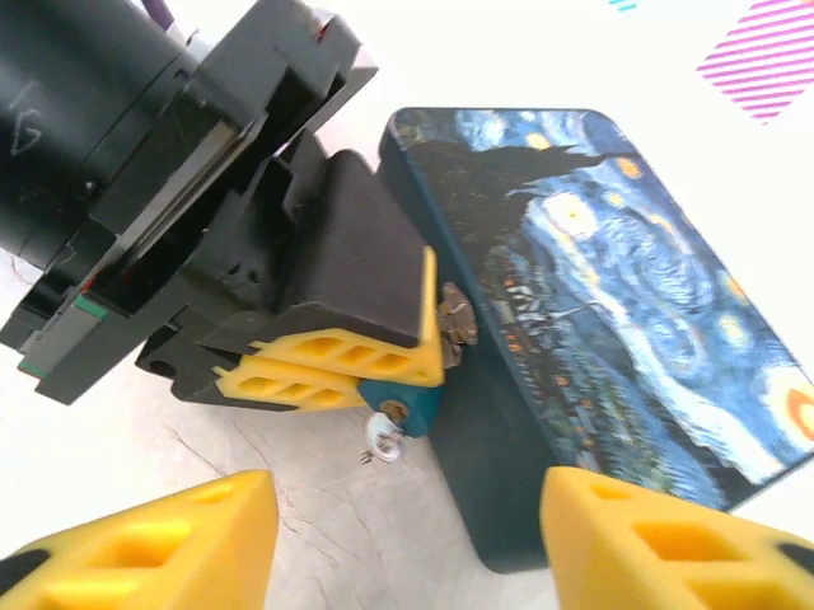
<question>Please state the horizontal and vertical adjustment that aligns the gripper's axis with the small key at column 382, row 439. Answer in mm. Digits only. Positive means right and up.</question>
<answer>[-7, -30]</answer>
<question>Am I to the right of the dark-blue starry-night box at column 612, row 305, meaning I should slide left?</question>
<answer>no</answer>
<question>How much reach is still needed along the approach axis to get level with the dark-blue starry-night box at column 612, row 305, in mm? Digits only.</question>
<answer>91</answer>
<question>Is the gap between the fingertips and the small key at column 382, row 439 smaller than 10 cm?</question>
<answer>yes</answer>
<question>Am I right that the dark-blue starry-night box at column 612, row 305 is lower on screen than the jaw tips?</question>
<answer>no</answer>
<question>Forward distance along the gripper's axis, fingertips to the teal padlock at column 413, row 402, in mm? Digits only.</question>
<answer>51</answer>
